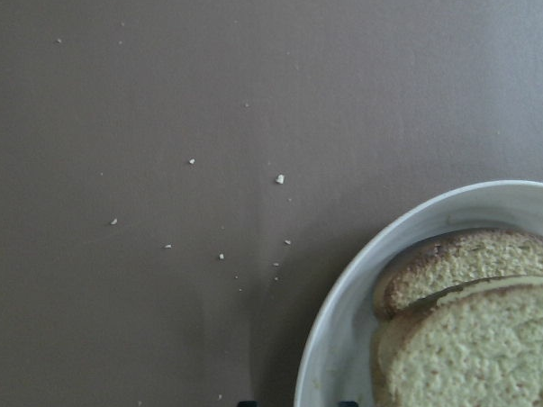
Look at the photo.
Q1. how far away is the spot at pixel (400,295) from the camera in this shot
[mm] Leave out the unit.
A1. 181

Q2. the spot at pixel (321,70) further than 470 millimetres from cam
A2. no

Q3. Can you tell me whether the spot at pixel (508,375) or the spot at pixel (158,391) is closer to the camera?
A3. spot at pixel (508,375)

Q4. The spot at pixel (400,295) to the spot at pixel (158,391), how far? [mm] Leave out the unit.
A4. 113

